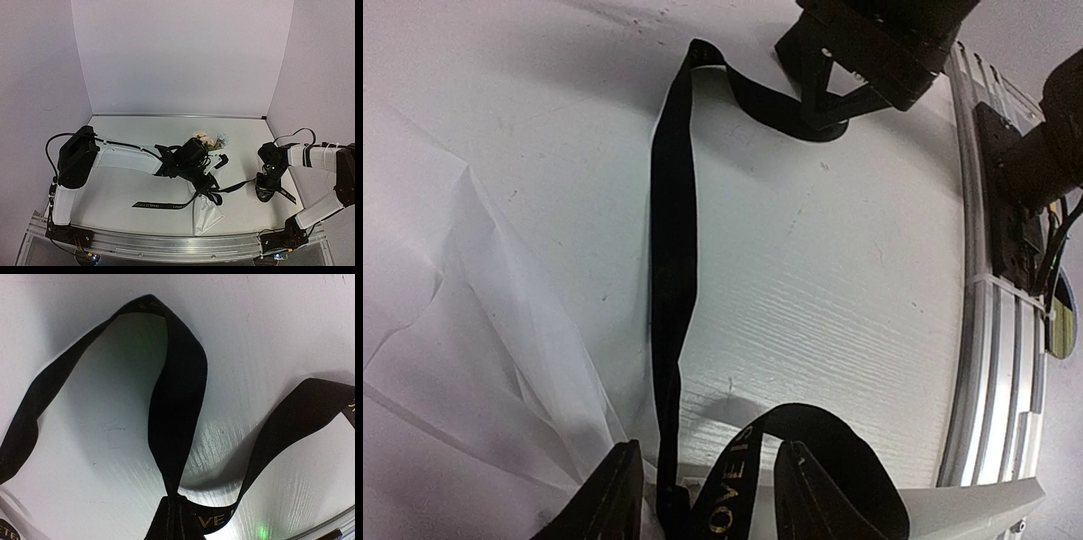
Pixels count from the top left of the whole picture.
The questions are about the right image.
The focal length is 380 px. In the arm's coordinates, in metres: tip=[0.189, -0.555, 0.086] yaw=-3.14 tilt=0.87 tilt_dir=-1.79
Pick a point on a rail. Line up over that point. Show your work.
Rail: at (1005, 371)
Spot straight below the gripper: (672, 440)
Gap right in the picture ≈ 0.225 m
Gap up in the picture ≈ 0.022 m
Picture right, in the arm's axes = (cos(yaw), sin(yaw)) = (cos(-3.14), sin(-3.14)) = (-1.000, -0.002)
Picture up, in the arm's axes = (-sin(yaw), cos(yaw)) = (0.002, -1.000)
Move = gap right · picture right + gap up · picture up = 0.225 · (-1.000, -0.002) + 0.022 · (0.002, -1.000) = (-0.225, -0.022) m
Goal = tip + move = (0.189, -0.555) + (-0.225, -0.022) = (-0.036, -0.577) m
Distance to move = √((-0.225)² + (-0.022)²) = 0.226 m
Already lined up (within 0.02 m)? 0.226 ≥ 0.02, so no
